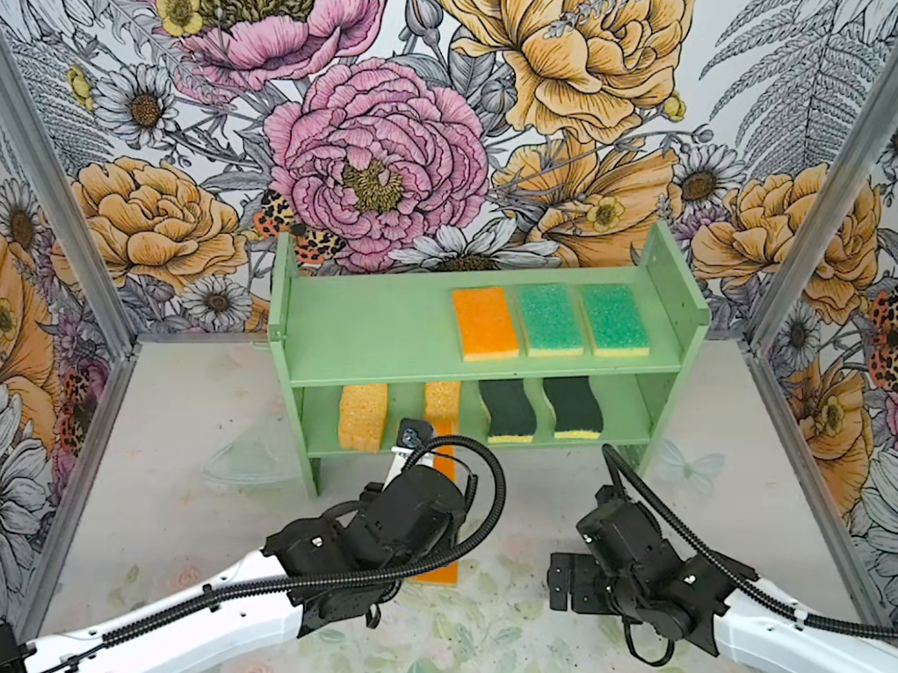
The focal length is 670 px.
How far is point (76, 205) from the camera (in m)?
1.06
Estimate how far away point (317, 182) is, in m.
1.05
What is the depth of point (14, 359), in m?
0.95
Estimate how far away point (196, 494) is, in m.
1.03
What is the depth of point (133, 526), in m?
0.99
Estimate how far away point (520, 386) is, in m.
0.97
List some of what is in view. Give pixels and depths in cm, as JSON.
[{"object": "orange scrub sponge top", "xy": [488, 332], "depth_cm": 84.2}]
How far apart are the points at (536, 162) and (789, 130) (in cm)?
37.5
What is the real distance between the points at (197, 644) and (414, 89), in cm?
78.4
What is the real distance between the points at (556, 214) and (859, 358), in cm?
51.4
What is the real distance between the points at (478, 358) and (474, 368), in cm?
1.6
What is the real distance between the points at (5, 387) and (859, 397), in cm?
124.6
